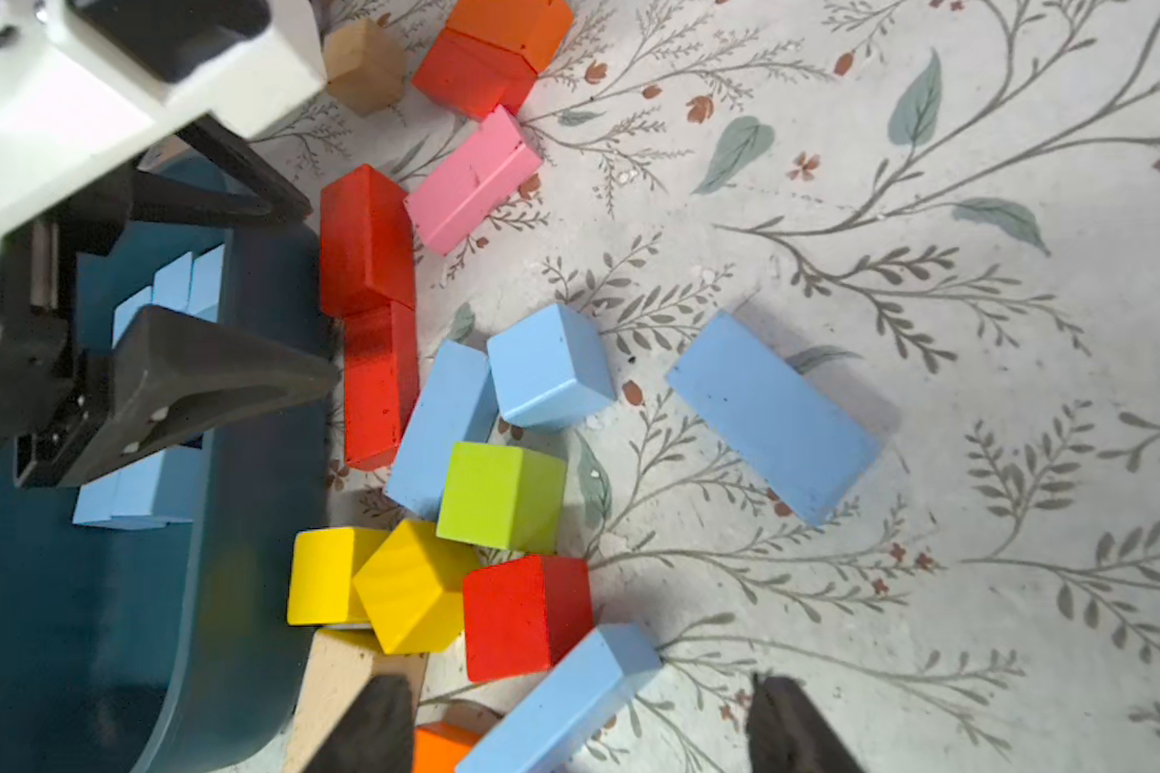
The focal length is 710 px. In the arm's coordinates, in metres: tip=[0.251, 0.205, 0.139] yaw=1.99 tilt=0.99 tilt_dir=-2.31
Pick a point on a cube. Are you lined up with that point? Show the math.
Cube: at (552, 365)
Where the gripper would land if lowered straight down: (824, 685)
Error right in the image ≈ -0.067 m
Error up in the image ≈ 0.088 m
Image right, in the arm's axes = (cos(yaw), sin(yaw)) = (cos(1.99), sin(1.99)) = (-0.407, 0.913)
Image up, in the arm's axes = (-sin(yaw), cos(yaw)) = (-0.913, -0.407)
Move = error right × image right + error up × image up = -0.067 × (-0.407, 0.913) + 0.088 × (-0.913, -0.407) = (-0.053, -0.097) m
Goal = tip + move = (0.251, 0.205) + (-0.053, -0.097) = (0.198, 0.108) m
Length of the move = √((-0.053)² + (-0.097)²) = 0.111 m
Lined up (within 0.02 m)? 0.111 ≥ 0.02, so no
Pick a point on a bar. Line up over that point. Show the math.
Bar: at (555, 717)
Where the gripper would land if lowered straight down: (824, 685)
Error right in the image ≈ -0.067 m
Error up in the image ≈ -0.008 m
Image right, in the arm's axes = (cos(yaw), sin(yaw)) = (cos(1.99), sin(1.99)) = (-0.407, 0.913)
Image up, in the arm's axes = (-sin(yaw), cos(yaw)) = (-0.913, -0.407)
Move = error right × image right + error up × image up = -0.067 × (-0.407, 0.913) + (-0.008) × (-0.913, -0.407) = (0.035, -0.058) m
Goal = tip + move = (0.251, 0.205) + (0.035, -0.058) = (0.286, 0.147) m
Length of the move = √(0.035² + (-0.058)²) = 0.068 m
Already lined up (within 0.02 m)? 0.068 ≥ 0.02, so no
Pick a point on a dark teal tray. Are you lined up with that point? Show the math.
Dark teal tray: at (70, 685)
Where the gripper would land if lowered straight down: (824, 685)
Error right in the image ≈ -0.326 m
Error up in the image ≈ -0.008 m
Image right, in the arm's axes = (cos(yaw), sin(yaw)) = (cos(1.99), sin(1.99)) = (-0.407, 0.913)
Image up, in the arm's axes = (-sin(yaw), cos(yaw)) = (-0.913, -0.407)
Move = error right × image right + error up × image up = -0.326 × (-0.407, 0.913) + (-0.008) × (-0.913, -0.407) = (0.140, -0.294) m
Goal = tip + move = (0.251, 0.205) + (0.140, -0.294) = (0.391, -0.089) m
Length of the move = √(0.140² + (-0.294)²) = 0.326 m
Lined up (within 0.02 m)? 0.326 ≥ 0.02, so no
